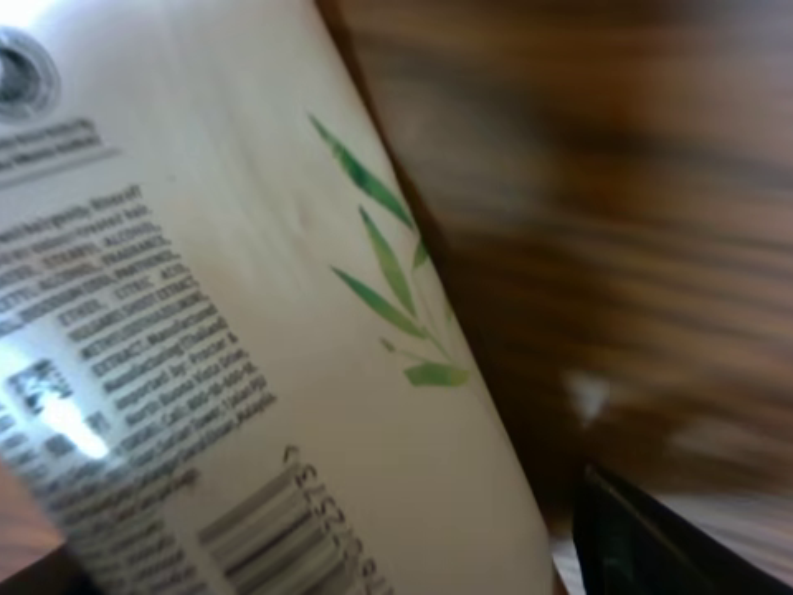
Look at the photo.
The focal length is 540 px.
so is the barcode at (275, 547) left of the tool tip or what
yes
